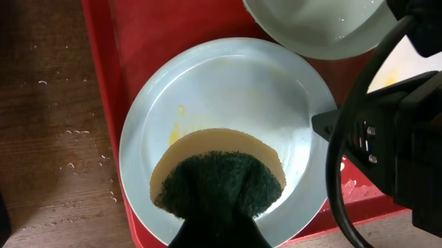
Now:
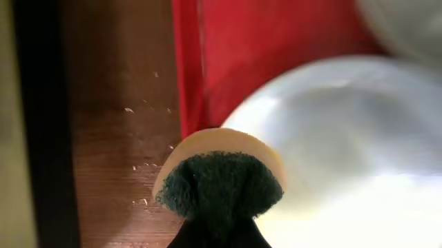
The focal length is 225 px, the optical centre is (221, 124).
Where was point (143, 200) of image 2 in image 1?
[70, 164]
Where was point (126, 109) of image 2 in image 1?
[39, 81]
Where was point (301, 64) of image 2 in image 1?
[202, 38]
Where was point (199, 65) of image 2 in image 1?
[111, 38]
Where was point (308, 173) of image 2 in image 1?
[212, 127]
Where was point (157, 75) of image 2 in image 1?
[67, 46]
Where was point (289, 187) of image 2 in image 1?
hidden
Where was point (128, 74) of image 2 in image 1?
[36, 46]
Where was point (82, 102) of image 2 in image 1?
out of view
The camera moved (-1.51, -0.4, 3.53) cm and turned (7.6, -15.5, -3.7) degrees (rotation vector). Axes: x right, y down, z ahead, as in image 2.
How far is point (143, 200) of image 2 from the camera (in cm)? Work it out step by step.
In image 1: (70, 164)
Lens distortion: small
Without the rotation = (70, 164) rotated by (-7.6, 15.5, 3.7) degrees = (141, 181)
Disparity in y = 181 - 200 = -19 px
Pixels from centre = 181 - 124 = 57 px
Depth = (focal length · move down - pixels from centre · move ahead) / disparity = (225 · (-0.4) - 57 · 3.53) / (-19) = (-90 - 201.21) / (-19) = -291.21 / (-19) = 15.3 cm
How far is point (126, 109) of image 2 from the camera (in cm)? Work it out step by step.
In image 1: (39, 81)
Lens distortion: small
Without the rotation = (39, 81) rotated by (-7.6, 15.5, 3.7) degrees = (127, 108)
Disparity in x = 127 - 126 = 1 px, too small to triangulate
Estimated depth ≈ 15.8 cm
